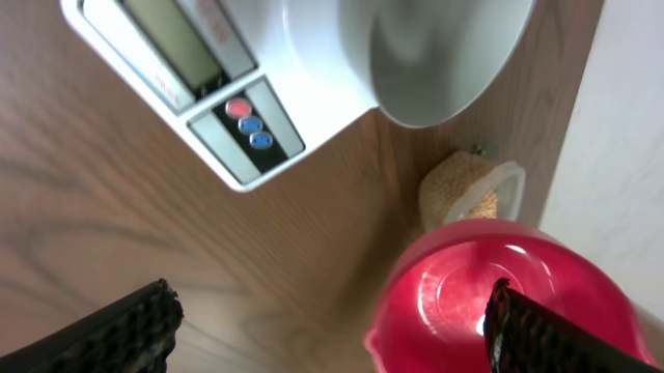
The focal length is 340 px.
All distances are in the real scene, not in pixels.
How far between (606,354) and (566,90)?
1.755ft

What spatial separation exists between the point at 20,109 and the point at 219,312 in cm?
24.9

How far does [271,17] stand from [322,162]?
0.140 m

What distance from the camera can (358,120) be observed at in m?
0.294

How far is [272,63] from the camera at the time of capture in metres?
0.198

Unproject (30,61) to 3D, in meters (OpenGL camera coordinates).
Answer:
(-0.143, 0.059, -0.157)

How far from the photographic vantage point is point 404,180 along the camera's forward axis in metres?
0.388

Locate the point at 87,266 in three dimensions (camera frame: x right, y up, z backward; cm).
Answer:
(-17.4, -5.6, -23.5)

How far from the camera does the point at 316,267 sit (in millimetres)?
394

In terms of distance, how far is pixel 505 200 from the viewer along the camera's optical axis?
0.424 metres

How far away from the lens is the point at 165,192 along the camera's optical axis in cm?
23.4

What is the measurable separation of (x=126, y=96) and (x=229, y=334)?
28.9cm

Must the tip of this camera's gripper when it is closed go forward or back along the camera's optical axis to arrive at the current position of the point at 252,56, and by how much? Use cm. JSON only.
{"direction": "forward", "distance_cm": 9.5}

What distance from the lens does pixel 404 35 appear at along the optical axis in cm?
21.5

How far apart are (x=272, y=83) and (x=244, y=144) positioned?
4.6 cm

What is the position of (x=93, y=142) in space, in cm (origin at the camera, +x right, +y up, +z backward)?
(-13.8, 2.5, -19.1)

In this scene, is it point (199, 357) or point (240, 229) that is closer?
point (240, 229)

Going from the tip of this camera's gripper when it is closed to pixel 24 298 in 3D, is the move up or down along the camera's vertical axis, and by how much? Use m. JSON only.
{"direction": "down", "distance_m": 0.041}

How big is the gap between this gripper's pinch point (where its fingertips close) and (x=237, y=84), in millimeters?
149

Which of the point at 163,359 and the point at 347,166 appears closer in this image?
the point at 163,359

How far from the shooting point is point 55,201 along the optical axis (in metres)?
0.198

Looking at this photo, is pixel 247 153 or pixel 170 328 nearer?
pixel 170 328

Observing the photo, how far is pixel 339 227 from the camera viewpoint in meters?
0.371

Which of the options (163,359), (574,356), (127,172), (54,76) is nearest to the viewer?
(574,356)

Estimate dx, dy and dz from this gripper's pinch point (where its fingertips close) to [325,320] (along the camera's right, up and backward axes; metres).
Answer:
(-0.013, -0.161, -0.393)

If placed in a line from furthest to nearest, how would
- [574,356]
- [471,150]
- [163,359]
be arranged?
[471,150] → [163,359] → [574,356]
